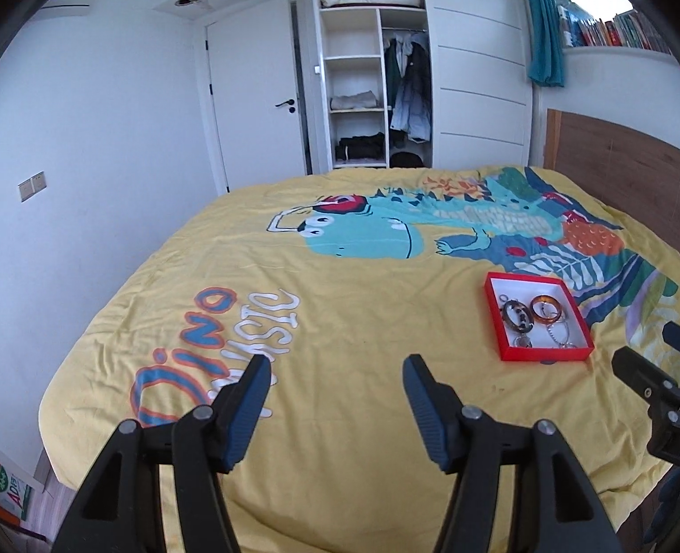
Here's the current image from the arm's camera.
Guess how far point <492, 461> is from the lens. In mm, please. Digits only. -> 52
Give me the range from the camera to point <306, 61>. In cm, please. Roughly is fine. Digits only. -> 163
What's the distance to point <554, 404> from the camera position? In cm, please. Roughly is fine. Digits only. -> 29
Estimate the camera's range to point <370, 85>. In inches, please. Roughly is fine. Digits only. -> 67
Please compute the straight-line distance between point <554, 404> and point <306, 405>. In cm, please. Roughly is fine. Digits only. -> 38
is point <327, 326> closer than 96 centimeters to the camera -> Yep
